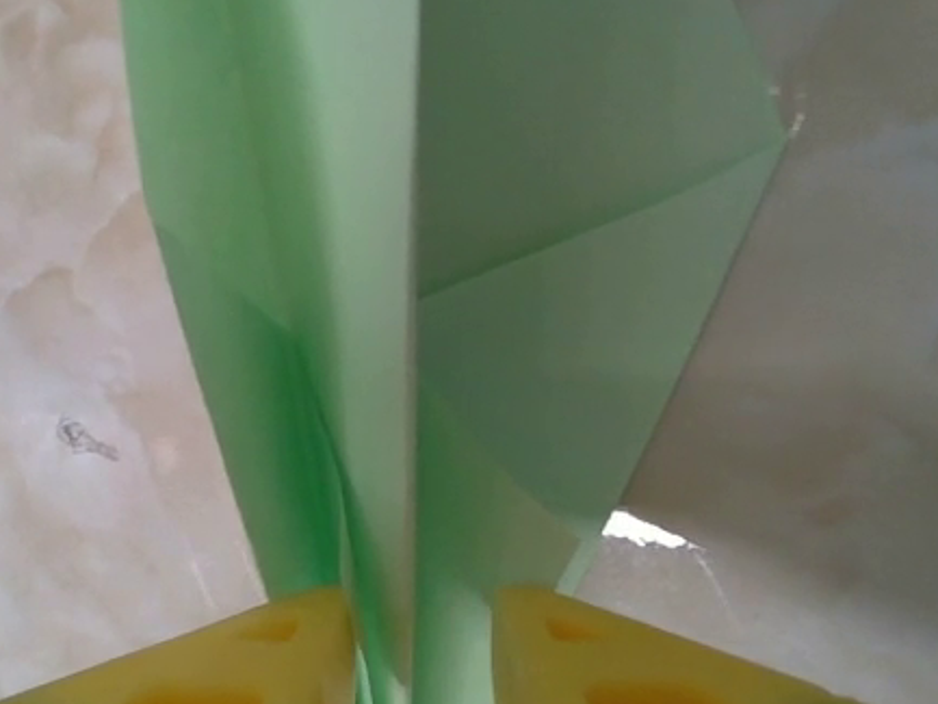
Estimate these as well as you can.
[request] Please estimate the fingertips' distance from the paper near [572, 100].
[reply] 6.0 centimeters
